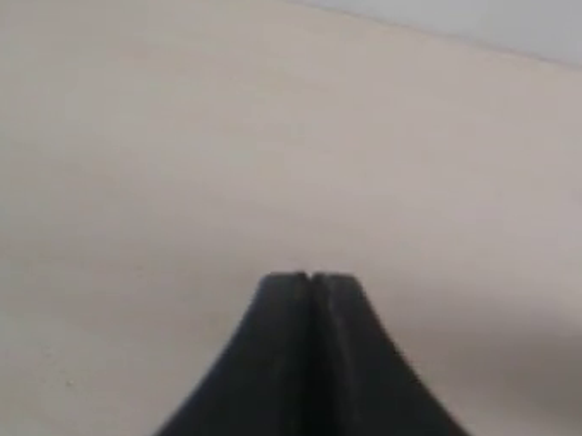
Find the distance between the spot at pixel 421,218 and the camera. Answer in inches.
About 19 in.
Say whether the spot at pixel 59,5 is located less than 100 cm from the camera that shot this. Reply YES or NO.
YES
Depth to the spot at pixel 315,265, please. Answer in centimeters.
It's roughly 43 cm from the lens.
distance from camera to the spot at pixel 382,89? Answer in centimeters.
Roughly 60 cm.
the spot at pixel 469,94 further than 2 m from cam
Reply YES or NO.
NO
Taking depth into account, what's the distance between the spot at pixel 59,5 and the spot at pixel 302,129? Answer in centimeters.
About 20 cm.
